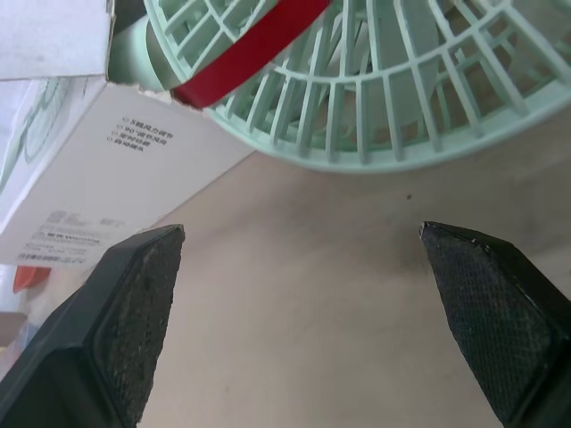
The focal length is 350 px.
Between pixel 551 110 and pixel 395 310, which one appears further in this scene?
pixel 395 310

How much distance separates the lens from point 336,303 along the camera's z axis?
0.463 feet

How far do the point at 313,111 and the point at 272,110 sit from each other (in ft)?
0.048

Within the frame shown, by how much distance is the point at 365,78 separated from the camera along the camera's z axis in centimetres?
8.3

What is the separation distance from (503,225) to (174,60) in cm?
11.0

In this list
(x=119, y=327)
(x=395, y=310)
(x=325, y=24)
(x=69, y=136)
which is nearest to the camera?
(x=119, y=327)

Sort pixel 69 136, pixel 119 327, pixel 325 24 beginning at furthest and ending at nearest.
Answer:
1. pixel 69 136
2. pixel 325 24
3. pixel 119 327

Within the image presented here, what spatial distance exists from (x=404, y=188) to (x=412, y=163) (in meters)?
0.046

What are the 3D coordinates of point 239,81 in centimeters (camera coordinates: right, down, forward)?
(-1.2, -3.7, 9.5)

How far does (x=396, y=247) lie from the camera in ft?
0.416

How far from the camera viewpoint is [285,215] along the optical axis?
172 millimetres

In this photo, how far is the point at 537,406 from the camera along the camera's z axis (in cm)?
6.1

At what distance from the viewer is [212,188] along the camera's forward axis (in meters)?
0.233

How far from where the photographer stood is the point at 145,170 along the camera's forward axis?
0.652 ft

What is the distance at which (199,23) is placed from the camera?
0.099 m

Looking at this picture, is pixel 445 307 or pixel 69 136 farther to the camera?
pixel 69 136

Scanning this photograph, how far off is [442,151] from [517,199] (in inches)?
1.61

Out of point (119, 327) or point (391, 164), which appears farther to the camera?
point (391, 164)

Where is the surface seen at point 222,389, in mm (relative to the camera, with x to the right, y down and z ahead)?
(-33, 90, 182)

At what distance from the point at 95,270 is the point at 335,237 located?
0.326 ft

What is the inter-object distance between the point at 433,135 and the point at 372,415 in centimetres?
9.2

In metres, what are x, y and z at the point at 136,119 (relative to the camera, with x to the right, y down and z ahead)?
(-0.069, -0.045, 0.162)

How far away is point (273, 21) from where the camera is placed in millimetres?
84
